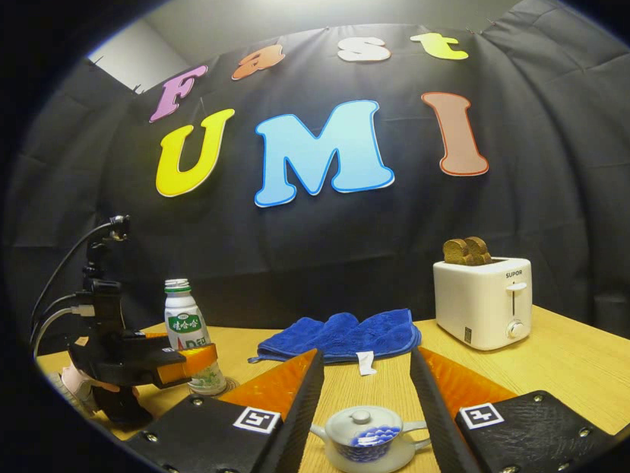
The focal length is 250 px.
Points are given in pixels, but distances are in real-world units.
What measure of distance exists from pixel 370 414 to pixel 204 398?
0.488 feet

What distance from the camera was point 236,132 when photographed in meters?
0.718

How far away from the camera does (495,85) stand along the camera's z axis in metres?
0.562

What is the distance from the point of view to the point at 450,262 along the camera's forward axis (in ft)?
1.532

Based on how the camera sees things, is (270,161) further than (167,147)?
No

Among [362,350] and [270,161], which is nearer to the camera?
[362,350]

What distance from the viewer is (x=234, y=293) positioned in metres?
0.669

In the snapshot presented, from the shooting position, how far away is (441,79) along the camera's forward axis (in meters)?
0.625

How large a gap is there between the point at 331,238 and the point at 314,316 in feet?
0.795

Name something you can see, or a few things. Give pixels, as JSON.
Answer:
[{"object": "lidded teapot", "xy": [368, 437]}]

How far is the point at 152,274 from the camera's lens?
2.313 ft

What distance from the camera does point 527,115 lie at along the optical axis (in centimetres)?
46.9

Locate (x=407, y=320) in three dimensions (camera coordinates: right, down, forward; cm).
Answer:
(19.4, 20.6, 46.7)

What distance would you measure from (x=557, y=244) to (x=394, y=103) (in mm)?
693

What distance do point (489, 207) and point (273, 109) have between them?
764 millimetres

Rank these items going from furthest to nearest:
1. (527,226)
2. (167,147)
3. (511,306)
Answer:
(167,147)
(527,226)
(511,306)

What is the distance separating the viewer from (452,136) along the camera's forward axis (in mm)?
594

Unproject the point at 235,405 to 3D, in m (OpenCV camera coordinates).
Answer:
(-0.035, 0.071, 0.068)
